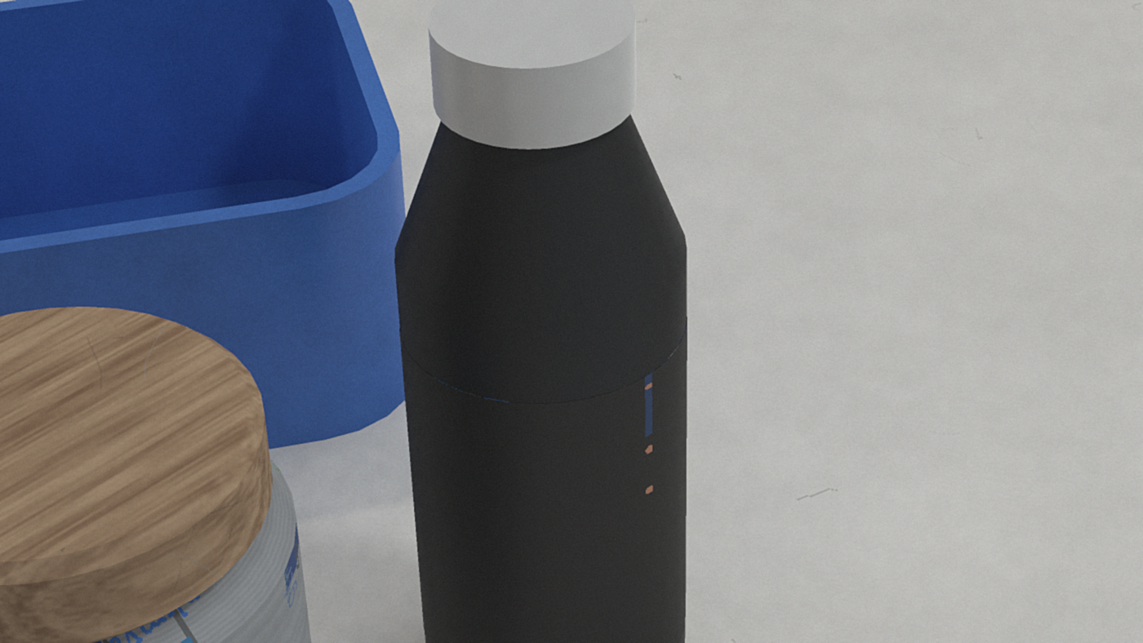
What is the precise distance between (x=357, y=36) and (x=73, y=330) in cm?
18.1

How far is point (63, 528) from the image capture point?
11.32 inches

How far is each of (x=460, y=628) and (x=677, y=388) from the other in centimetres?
5.6

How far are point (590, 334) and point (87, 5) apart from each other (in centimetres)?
21.3

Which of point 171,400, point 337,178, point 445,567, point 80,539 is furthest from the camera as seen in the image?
point 337,178

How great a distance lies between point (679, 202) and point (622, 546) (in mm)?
183

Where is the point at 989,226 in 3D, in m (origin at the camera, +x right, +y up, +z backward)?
(0.095, 0.022, -0.526)

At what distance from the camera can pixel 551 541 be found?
1.189ft

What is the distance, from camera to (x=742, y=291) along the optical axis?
507 millimetres

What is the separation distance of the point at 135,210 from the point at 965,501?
0.676 feet

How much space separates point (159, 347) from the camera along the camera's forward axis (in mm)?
319

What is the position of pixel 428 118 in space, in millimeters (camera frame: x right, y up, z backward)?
(-35, 50, -572)

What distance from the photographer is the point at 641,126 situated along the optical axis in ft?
1.86

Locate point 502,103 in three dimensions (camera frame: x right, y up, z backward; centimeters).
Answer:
(-1.0, 3.1, -32.7)

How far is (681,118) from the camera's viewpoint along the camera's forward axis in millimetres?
569

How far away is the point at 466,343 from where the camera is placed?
344mm

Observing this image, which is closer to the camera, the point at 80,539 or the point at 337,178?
the point at 80,539

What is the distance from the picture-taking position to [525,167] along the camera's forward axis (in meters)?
0.33

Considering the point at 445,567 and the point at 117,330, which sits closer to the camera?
the point at 117,330

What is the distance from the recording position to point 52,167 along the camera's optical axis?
20.84 inches

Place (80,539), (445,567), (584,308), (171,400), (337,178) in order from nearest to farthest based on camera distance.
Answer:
(80,539)
(171,400)
(584,308)
(445,567)
(337,178)

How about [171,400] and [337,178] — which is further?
[337,178]

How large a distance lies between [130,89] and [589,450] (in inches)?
8.30
